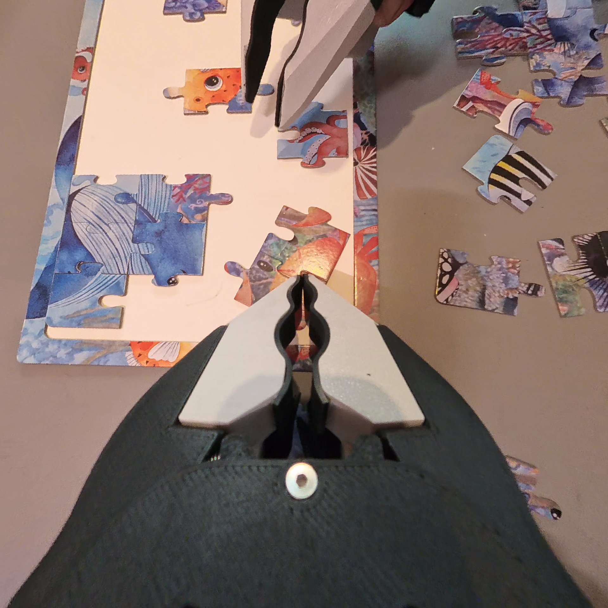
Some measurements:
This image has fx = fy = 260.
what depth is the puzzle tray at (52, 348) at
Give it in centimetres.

15.4

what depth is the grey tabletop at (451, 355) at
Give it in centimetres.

14.6

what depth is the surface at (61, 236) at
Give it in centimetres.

16.6

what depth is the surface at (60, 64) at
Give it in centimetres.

18.7

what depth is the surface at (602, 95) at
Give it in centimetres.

16.8

